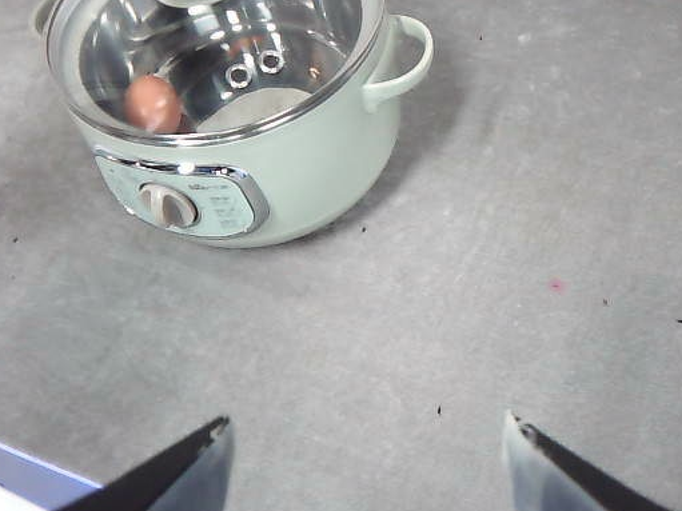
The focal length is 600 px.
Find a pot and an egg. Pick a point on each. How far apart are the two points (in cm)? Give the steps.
Pot: at (274, 170), depth ≈ 39.6 cm
Egg: at (154, 103), depth ≈ 45.3 cm
Gap in the image plane ≈ 11.8 cm
Depth gap = 45.3 - 39.6 = 5.7 cm
Total distance = √(gap in the image plane² + depth gap²) = √(11.8² + 5.7²) = 13.1 cm
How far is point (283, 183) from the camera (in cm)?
40.8
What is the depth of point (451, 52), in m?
0.572
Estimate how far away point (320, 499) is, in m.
0.399
